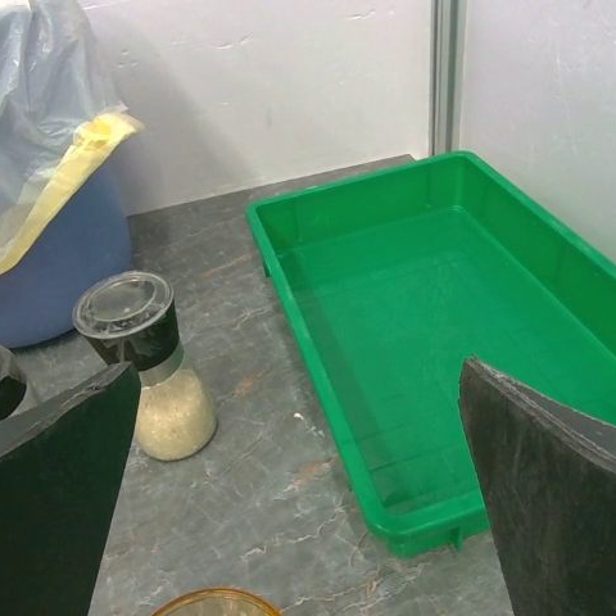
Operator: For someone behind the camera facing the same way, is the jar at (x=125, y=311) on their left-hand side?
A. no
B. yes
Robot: B
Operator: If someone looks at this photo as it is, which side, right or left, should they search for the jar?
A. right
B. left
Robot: B
